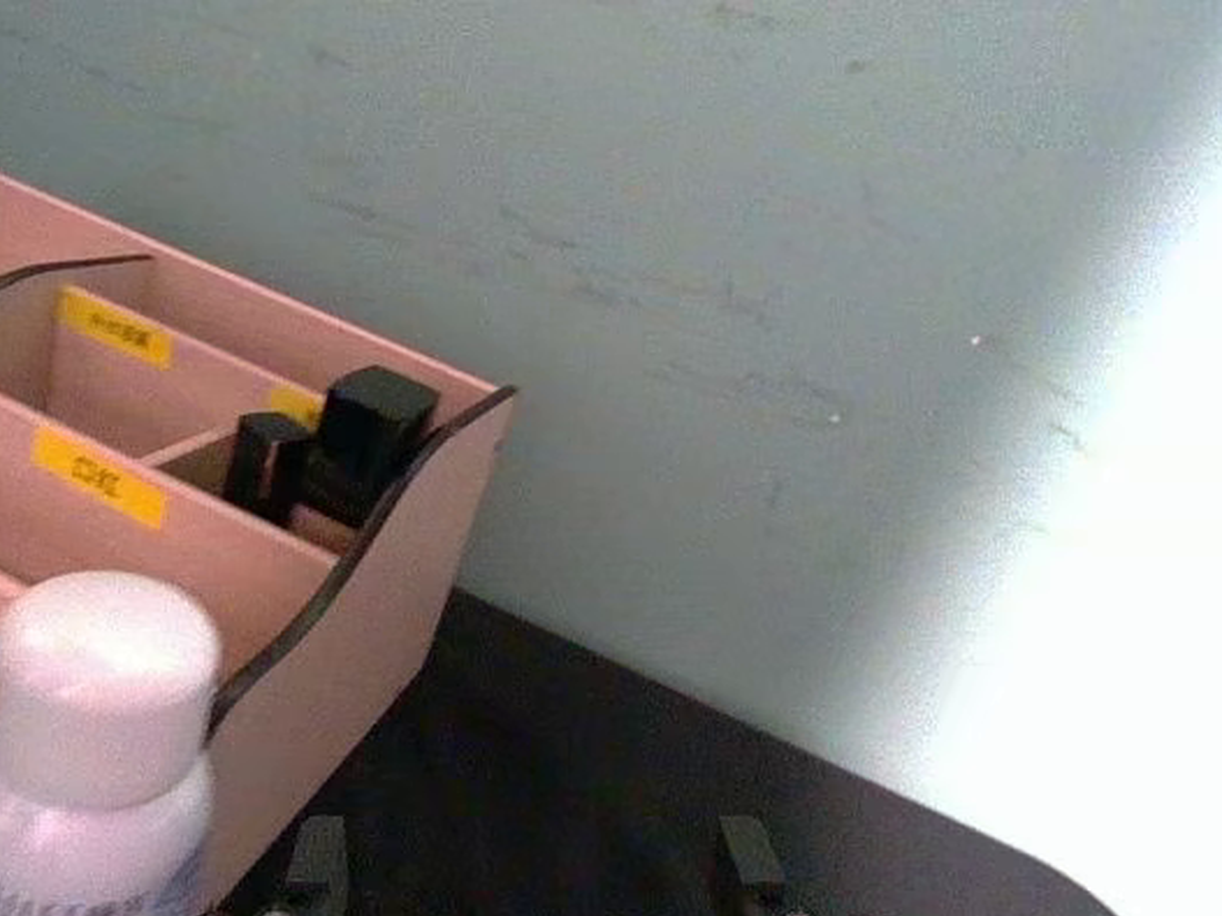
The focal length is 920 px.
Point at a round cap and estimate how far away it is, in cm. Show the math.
Pixel: (105, 655)
Opposite edges: (99, 808), (110, 574)
Size in the image = √((110 - 99)² + (808 - 574)²) = 234 px
Physical size ≈ 3.9 cm
Depth = focal length · physical size / size in the image = 920 · 3.9 / 234 = 15.3 cm
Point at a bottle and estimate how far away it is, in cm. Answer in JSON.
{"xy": [84, 789], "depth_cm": 14.5}
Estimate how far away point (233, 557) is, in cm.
27.6
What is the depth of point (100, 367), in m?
0.343
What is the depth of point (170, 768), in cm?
15.3
